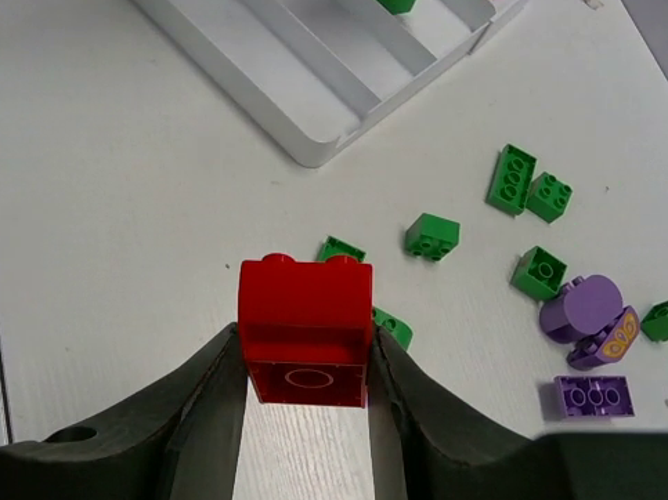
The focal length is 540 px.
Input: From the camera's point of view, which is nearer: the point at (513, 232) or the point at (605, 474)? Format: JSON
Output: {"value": "point at (605, 474)"}
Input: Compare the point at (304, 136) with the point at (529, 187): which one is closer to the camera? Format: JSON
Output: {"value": "point at (304, 136)"}
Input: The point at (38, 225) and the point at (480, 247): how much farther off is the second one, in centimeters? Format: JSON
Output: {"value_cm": 9.6}
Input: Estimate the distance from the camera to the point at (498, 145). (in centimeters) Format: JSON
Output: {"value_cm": 51.6}
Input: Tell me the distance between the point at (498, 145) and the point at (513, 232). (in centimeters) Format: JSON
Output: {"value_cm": 9.1}
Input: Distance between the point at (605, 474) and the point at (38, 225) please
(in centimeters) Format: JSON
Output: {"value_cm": 39.9}
